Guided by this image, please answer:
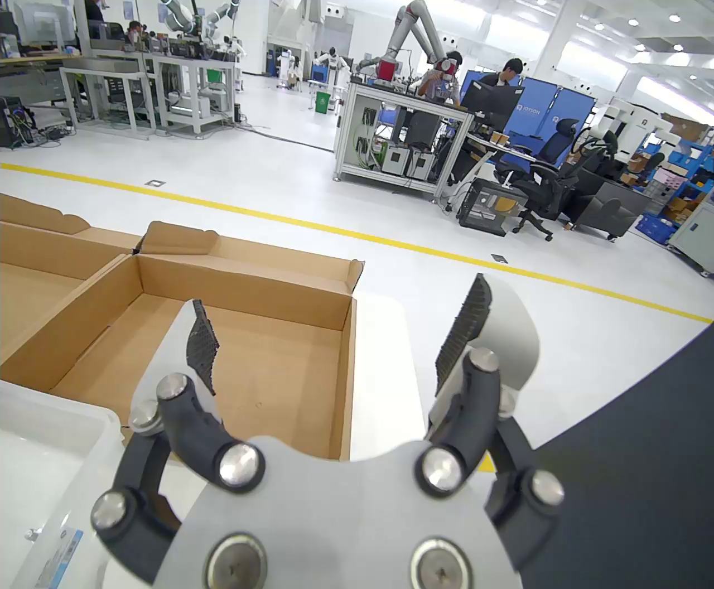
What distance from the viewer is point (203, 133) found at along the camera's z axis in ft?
10.83

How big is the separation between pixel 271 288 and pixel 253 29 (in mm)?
7072

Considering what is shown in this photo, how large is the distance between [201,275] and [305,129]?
15.295 ft

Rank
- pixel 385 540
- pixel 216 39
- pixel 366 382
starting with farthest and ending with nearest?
pixel 216 39
pixel 366 382
pixel 385 540

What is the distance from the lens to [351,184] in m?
2.88

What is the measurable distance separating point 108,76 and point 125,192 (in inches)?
88.83

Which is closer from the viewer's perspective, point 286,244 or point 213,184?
point 286,244

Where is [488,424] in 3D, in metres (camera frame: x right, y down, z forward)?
(0.038, 0.036, 0.068)

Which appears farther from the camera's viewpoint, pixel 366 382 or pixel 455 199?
pixel 455 199

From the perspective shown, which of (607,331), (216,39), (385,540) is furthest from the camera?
(216,39)

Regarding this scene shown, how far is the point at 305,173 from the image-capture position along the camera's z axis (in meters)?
2.90

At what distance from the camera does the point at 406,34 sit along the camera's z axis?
2.45 m

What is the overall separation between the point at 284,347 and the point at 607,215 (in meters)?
4.53

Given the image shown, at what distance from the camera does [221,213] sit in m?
1.98

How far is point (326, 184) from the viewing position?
2757 millimetres

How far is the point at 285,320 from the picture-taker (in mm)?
406

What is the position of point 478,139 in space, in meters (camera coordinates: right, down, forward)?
(1.299, -1.392, 2.473)

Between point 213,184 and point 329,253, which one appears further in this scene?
point 213,184

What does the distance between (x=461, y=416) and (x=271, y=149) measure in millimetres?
3807

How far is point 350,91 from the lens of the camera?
8.150 feet

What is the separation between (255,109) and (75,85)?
2393 millimetres

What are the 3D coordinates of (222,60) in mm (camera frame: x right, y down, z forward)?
(-1625, -3071, 3534)

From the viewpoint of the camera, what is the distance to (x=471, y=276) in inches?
76.74
